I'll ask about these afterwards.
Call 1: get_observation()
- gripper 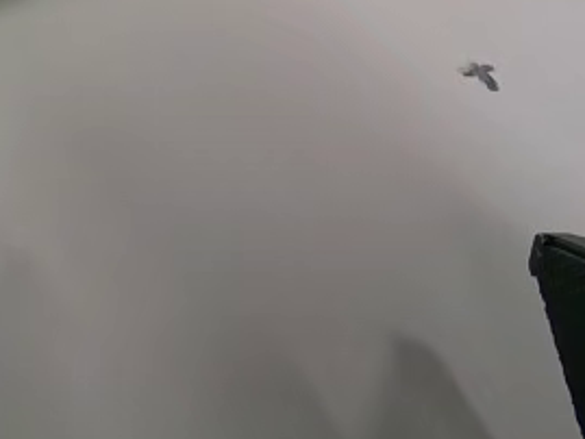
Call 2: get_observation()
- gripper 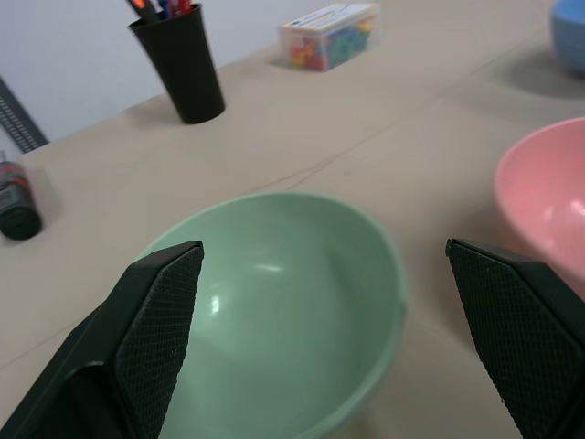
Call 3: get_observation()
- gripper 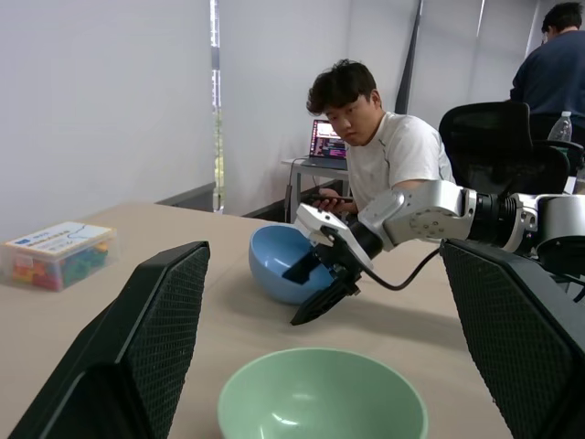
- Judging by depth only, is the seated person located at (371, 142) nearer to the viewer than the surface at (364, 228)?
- no
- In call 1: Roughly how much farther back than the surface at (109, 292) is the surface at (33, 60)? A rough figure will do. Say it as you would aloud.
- three centimetres
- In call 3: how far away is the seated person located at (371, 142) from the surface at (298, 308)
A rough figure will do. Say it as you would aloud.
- seventy-two centimetres
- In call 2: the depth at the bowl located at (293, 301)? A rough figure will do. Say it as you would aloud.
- twenty centimetres
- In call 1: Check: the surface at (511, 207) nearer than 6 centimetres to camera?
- no
